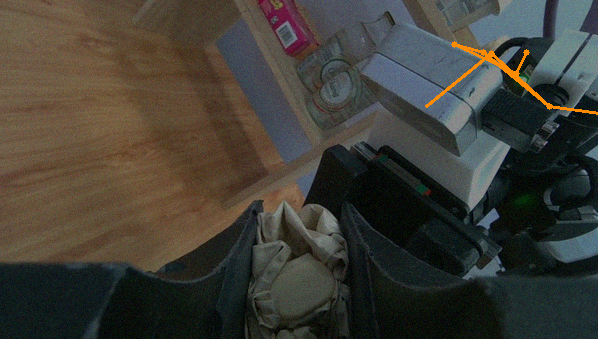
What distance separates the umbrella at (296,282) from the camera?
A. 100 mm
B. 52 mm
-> A.
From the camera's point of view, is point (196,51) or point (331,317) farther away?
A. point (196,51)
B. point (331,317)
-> A.
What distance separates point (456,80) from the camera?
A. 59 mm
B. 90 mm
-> B.
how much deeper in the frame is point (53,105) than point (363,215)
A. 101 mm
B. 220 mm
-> B.
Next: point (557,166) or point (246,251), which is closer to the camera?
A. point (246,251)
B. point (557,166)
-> A.
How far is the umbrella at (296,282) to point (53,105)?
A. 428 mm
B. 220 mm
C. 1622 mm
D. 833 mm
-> A.
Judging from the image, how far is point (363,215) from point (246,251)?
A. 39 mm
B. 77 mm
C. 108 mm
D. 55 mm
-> B.
